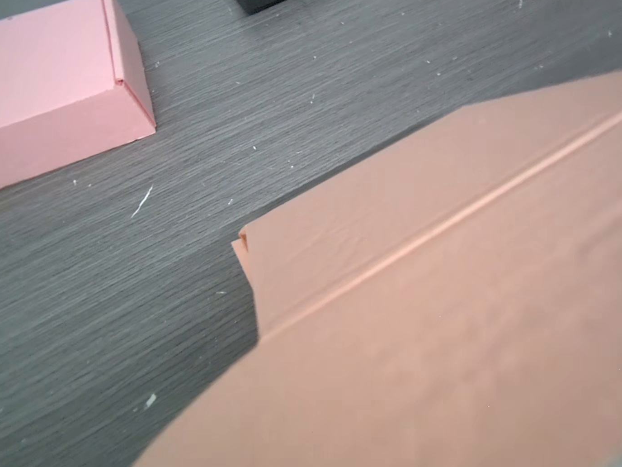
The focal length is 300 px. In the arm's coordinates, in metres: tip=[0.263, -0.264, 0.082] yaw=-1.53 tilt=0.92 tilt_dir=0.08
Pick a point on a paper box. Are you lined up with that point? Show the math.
Paper box: at (398, 381)
Going straight down, the gripper lands at: (328, 393)
Gap right in the picture ~ 0.016 m
Gap up in the picture ~ 0.004 m
Picture right, in the arm's axes = (cos(yaw), sin(yaw)) = (cos(-1.53), sin(-1.53)) = (0.041, -0.999)
Picture up, in the arm's axes = (-sin(yaw), cos(yaw)) = (0.999, 0.041)
Move = gap right * picture right + gap up * picture up = 0.016 * (0.041, -0.999) + 0.004 * (0.999, 0.041) = (0.005, -0.016) m
Target = tip + move = (0.263, -0.264) + (0.005, -0.016) = (0.268, -0.280) m
Length of the move = sqrt(0.005**2 + (-0.016)**2) = 0.017 m
Lined up (within 0.02 m)? 0.017 < 0.02, so yes
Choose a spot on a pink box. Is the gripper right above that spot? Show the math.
Pink box: at (16, 96)
Going straight down, the gripper lands at: (328, 393)
Gap right in the picture ~ -0.196 m
Gap up in the picture ~ 0.161 m
Picture right, in the arm's axes = (cos(yaw), sin(yaw)) = (cos(-1.53), sin(-1.53)) = (0.041, -0.999)
Picture up, in the arm's axes = (-sin(yaw), cos(yaw)) = (0.999, 0.041)
Move = gap right * picture right + gap up * picture up = -0.196 * (0.041, -0.999) + 0.161 * (0.999, 0.041) = (0.153, 0.202) m
Target = tip + move = (0.263, -0.264) + (0.153, 0.202) = (0.416, -0.062) m
Length of the move = sqrt(0.153**2 + 0.202**2) = 0.253 m
Lined up (within 0.02 m)? 0.253 >= 0.02, so no
